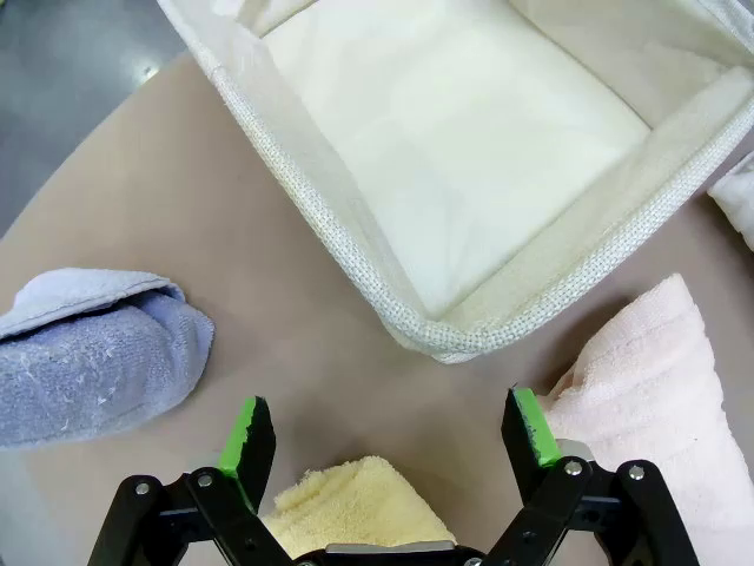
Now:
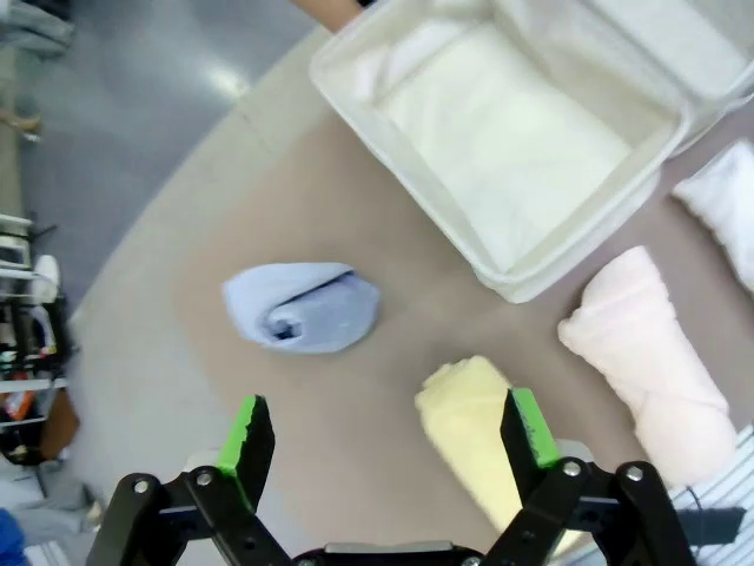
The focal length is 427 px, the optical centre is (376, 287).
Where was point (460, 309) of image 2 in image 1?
[348, 369]
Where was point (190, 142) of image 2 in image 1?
[89, 130]
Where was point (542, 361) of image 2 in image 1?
[487, 463]
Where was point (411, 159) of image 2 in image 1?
[281, 101]
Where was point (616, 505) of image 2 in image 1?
on the gripper
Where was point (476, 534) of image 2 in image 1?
out of view
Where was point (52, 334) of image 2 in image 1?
out of view
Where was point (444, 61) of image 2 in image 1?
out of view
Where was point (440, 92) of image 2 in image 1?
[350, 22]
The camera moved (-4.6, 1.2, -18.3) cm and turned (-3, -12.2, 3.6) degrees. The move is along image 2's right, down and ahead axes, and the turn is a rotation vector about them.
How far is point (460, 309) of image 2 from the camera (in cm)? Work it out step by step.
In image 1: (348, 369)
Lens distortion: small
With the camera's turn undone = (348, 369) rotated by (3, 12.2, -3.6) degrees = (444, 345)
Parallax in y = 345 − 309 = 36 px
Pixels from centre = 345 − 287 = 58 px
Depth = (focal length × move down − pixels from centre × move ahead) ÷ parallax = (427 × 1.2 − 58 × (-18.3)) ÷ 36 = (512.4 − (-1061.4)) ÷ 36 = 1573.8 ÷ 36 = 43.7 cm
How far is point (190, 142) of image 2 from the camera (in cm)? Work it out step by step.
In image 1: (89, 130)
Lens distortion: too large to triangulate
Depth ≈ 177.6 cm
